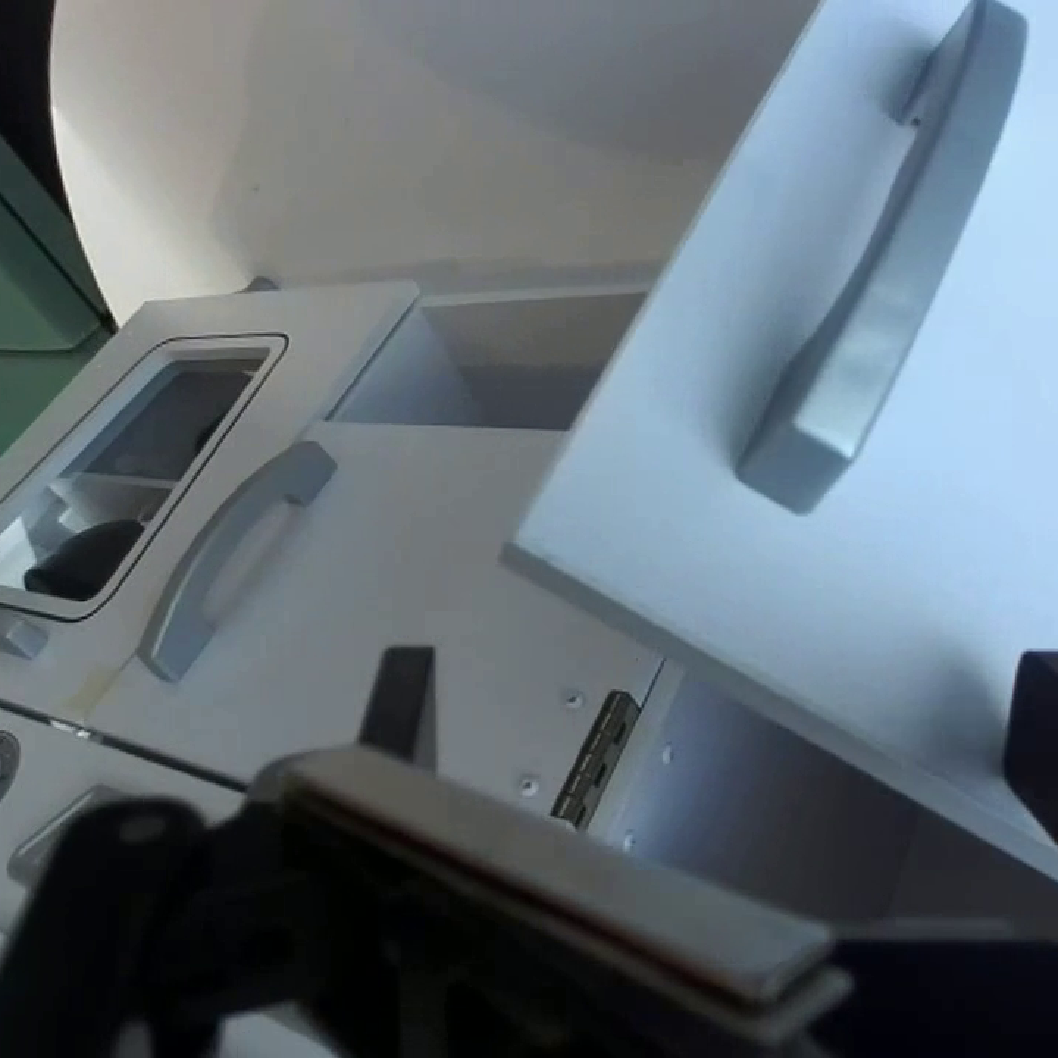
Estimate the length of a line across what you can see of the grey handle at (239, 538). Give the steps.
Physical size: about 12.3 cm
Edges: (146, 665), (311, 442)
Size in pixels = sqrt((311 - 146)^2 + (665 - 442)^2) = 277 px
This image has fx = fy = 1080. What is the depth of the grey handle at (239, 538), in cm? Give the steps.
Distance from the camera = focal length * physical size / size in pixels = 1080 * 12.3 / 277 = 48.0 cm
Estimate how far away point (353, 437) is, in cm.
51.5
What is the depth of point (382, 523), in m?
0.462
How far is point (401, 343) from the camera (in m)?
0.591
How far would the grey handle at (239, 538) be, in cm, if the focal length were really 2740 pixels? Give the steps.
Distance from the camera = focal length * physical size / size in pixels = 2740 * 12.3 / 277 = 121.7 cm
